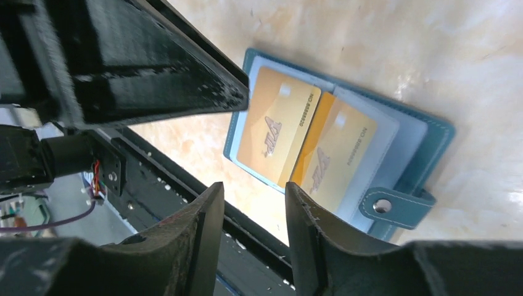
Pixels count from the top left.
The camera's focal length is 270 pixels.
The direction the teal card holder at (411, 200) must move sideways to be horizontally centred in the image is left.
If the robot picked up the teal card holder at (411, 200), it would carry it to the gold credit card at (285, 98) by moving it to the left in the frame.
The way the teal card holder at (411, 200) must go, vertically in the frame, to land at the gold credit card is up.
